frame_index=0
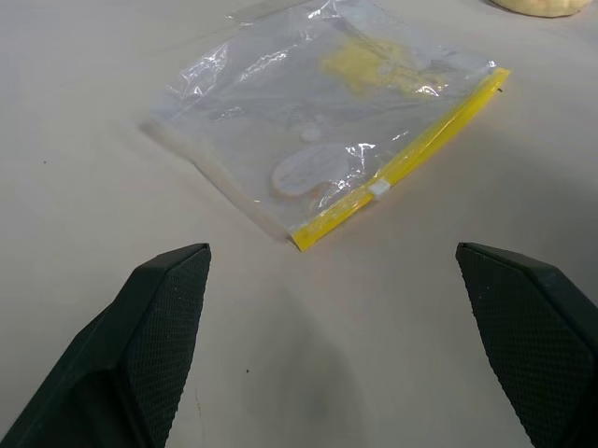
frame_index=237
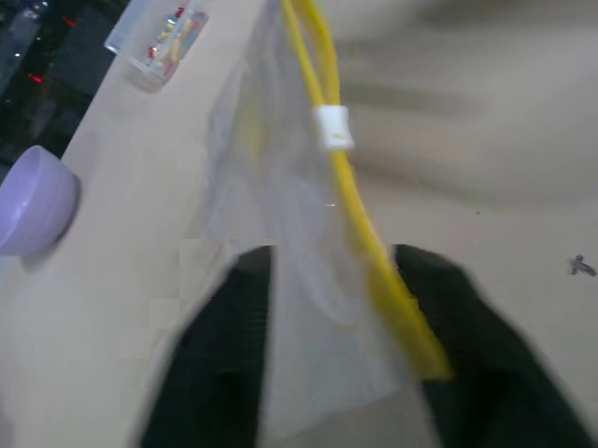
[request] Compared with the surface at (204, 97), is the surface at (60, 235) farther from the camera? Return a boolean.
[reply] True
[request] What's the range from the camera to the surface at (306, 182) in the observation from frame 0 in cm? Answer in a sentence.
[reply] The surface at (306, 182) in the observation from frame 0 sits about 20.5 cm away.
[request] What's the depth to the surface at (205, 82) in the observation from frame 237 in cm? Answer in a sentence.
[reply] That's 34.1 cm.
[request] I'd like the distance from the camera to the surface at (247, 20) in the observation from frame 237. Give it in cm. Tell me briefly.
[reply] Somewhere near 33.2 cm.
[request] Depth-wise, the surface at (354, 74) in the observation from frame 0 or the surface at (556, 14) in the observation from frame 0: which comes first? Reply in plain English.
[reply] Going with the surface at (354, 74) in the observation from frame 0.
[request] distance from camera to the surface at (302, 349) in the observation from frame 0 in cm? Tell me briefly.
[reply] Roughly 14.8 cm.
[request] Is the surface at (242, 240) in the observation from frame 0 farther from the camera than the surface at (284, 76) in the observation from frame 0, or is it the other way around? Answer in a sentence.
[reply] The surface at (284, 76) in the observation from frame 0, it's more distant.
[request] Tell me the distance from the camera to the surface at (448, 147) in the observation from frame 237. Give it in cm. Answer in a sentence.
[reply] The depth is 17.9 cm.
